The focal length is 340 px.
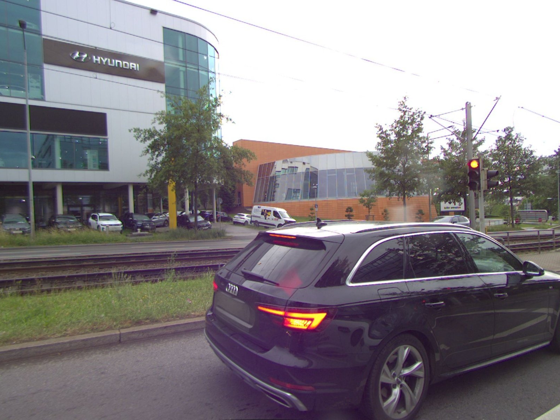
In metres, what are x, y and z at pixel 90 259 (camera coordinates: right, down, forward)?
(-6.29, 1.58, 11.09)

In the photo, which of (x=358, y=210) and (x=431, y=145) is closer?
(x=431, y=145)

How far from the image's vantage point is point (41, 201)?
3582 cm

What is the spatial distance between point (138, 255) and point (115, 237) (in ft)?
36.3

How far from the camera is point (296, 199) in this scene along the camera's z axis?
57083mm

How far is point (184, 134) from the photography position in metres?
24.0

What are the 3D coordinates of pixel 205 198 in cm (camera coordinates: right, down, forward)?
(-1521, -224, 6939)

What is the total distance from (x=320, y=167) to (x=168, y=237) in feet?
125

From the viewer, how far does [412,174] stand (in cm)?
3575

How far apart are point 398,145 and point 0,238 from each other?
3484 centimetres

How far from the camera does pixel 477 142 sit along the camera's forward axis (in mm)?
43512

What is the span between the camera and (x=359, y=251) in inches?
105

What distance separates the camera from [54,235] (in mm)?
20069

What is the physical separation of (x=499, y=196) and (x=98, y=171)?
2255 inches

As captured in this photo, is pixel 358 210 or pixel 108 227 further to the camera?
pixel 358 210

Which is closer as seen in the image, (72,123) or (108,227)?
(108,227)

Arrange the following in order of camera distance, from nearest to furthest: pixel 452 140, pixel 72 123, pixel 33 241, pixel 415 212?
pixel 33 241
pixel 72 123
pixel 452 140
pixel 415 212

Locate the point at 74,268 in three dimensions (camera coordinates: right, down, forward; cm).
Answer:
(-566, 156, 921)

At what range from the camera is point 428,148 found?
40.7 m

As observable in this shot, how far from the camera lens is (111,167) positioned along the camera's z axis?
31.5 m

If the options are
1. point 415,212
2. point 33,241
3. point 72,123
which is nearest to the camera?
point 33,241

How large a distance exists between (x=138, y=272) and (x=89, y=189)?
44.2 m

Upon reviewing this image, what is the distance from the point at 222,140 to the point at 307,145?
5121 centimetres
